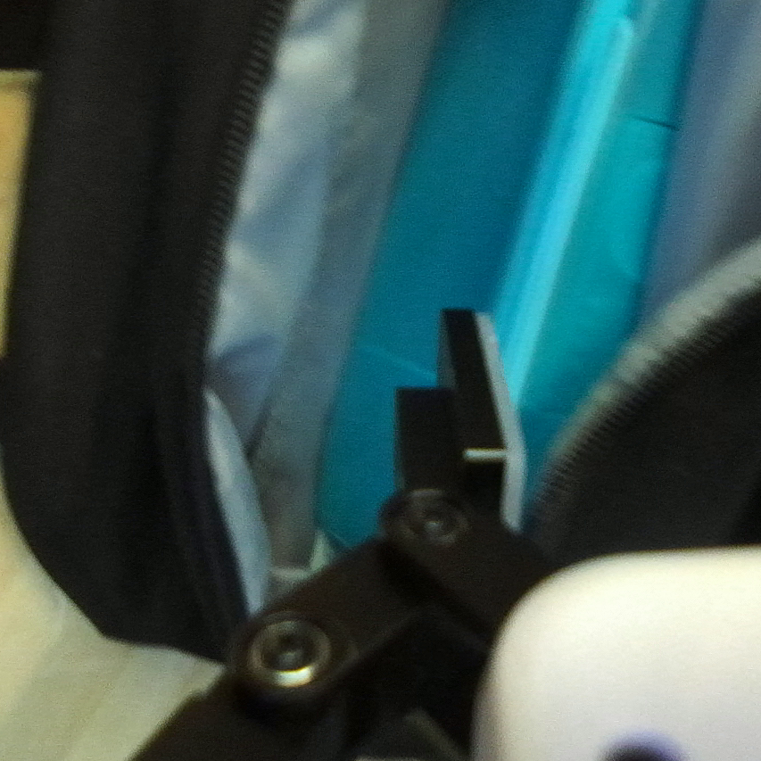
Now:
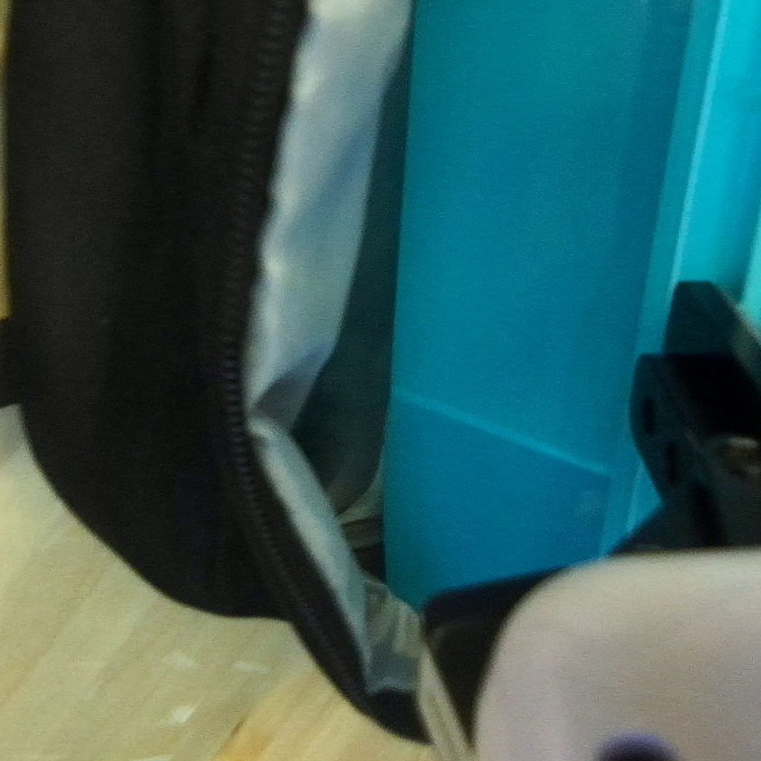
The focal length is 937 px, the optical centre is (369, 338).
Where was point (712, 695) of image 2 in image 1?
on the gripper
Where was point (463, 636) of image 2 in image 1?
on the gripper
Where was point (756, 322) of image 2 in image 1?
moved
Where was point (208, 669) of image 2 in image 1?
out of view
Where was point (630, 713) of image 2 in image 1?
on the gripper
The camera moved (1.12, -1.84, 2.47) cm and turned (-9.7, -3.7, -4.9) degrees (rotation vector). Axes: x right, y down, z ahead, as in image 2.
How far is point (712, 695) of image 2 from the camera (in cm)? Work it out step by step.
Same point in image 1: it moves with the camera, so can't triangulate
Estimated depth ≈ 7.5 cm
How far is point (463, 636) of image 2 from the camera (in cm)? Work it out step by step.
Same point in image 1: it moves with the camera, so can't triangulate
Estimated depth ≈ 10.4 cm
